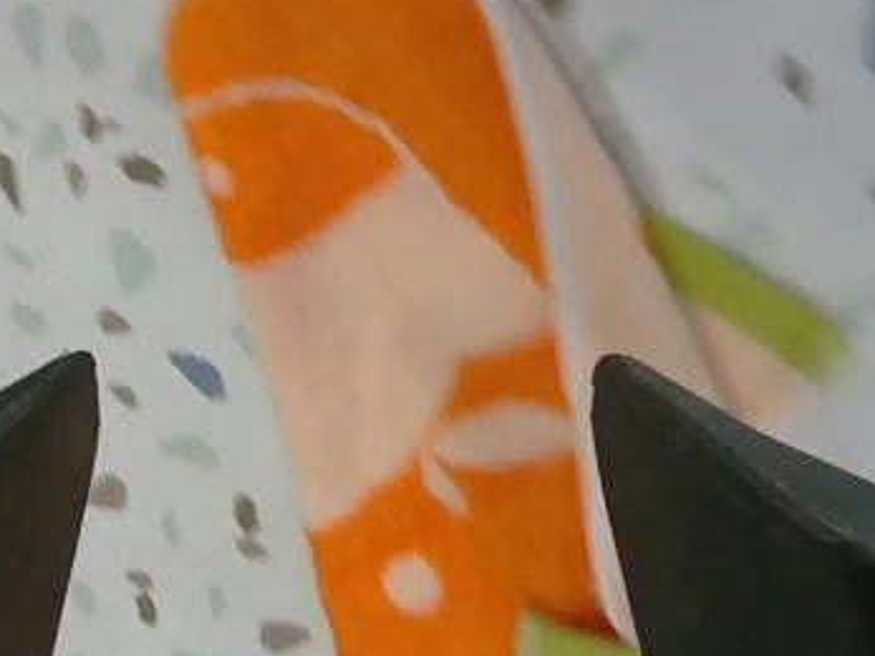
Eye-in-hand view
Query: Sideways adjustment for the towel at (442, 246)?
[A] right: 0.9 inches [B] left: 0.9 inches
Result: [A]
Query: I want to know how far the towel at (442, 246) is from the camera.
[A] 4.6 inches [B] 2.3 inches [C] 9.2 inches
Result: [C]
